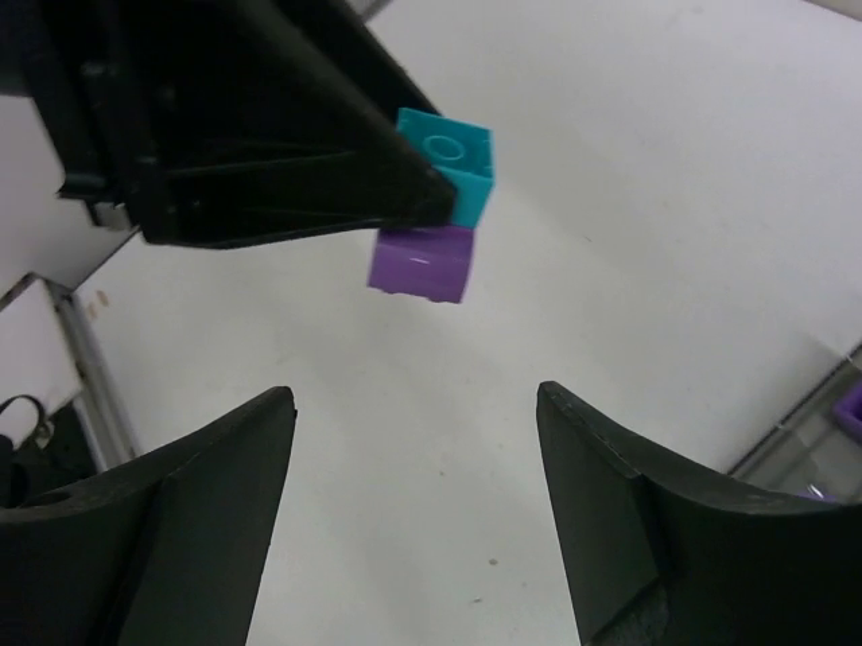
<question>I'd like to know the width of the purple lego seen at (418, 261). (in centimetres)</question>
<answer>2.1 cm</answer>
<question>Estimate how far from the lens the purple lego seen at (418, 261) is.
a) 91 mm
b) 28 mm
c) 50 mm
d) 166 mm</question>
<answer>d) 166 mm</answer>
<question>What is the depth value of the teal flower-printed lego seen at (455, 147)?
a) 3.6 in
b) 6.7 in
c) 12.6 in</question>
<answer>b) 6.7 in</answer>
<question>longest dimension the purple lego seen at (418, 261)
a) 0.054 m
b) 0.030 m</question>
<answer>b) 0.030 m</answer>
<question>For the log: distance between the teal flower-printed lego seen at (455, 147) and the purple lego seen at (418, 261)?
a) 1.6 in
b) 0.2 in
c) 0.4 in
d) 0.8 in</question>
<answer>a) 1.6 in</answer>
